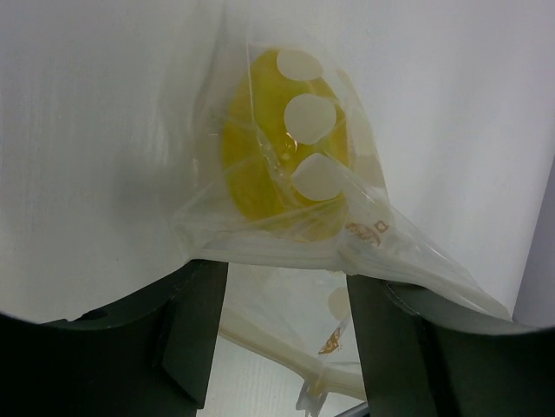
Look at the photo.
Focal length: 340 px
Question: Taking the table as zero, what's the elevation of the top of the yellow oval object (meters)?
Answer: Its top is 0.060 meters up.

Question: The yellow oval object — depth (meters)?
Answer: It's about 0.144 meters away.

